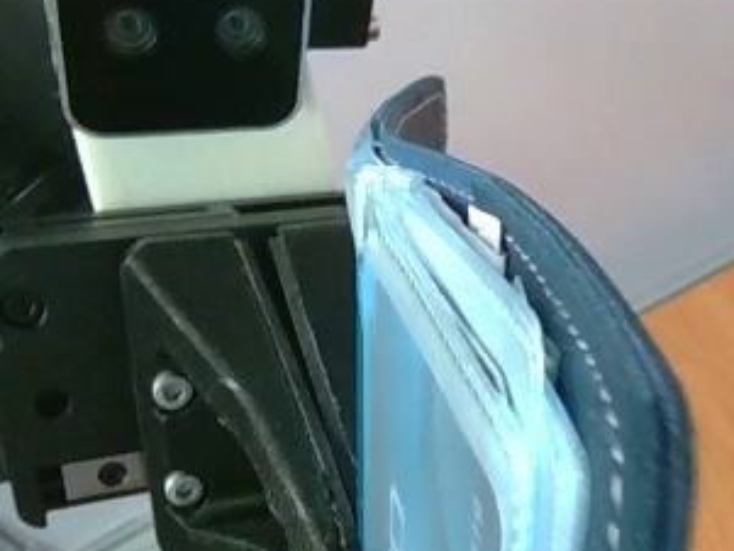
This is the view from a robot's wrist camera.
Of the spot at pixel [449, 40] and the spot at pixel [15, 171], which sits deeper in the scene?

I'd go with the spot at pixel [449, 40].

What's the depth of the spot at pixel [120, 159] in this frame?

18.9 centimeters from the camera.

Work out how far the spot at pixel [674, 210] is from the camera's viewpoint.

It's 73.5 centimeters away.

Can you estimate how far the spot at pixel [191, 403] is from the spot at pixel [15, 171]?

That's roughly 9.8 centimeters.

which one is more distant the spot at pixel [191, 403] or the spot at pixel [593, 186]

Looks like the spot at pixel [593, 186].

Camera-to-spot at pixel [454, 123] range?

Somewhere near 68.2 centimeters.

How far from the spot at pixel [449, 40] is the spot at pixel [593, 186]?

Straight line: 16.0 centimeters.

